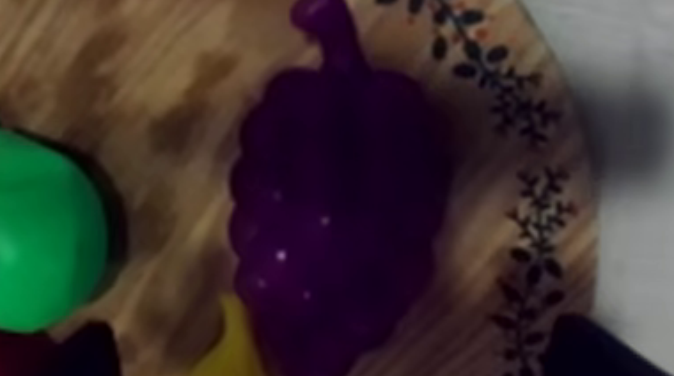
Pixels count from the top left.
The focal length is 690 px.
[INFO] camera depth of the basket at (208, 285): Not in frame
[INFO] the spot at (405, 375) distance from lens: 25.6 centimetres
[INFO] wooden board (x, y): (78, 22)
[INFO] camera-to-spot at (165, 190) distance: 26.0 centimetres
